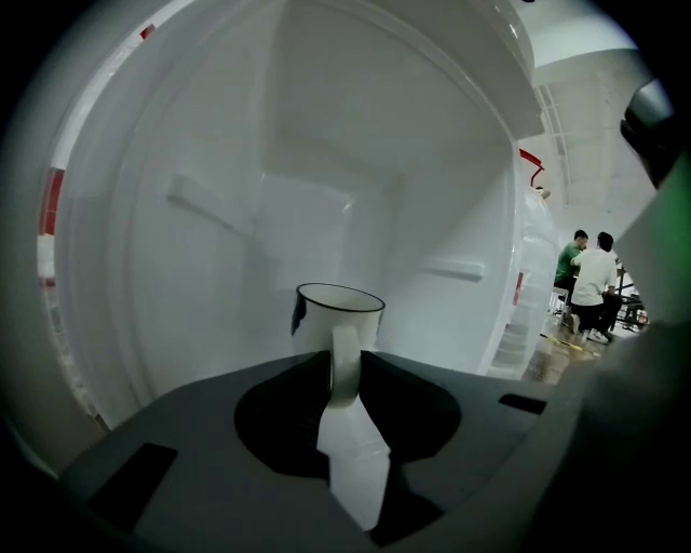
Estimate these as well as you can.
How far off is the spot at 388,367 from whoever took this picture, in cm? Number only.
7.3
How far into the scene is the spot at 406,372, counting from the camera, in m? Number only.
0.066
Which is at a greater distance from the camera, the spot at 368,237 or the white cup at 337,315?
spot at 368,237
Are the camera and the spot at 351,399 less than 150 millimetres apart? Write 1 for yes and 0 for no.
1
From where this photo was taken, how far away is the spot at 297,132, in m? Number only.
0.162
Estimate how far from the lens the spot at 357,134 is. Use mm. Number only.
168
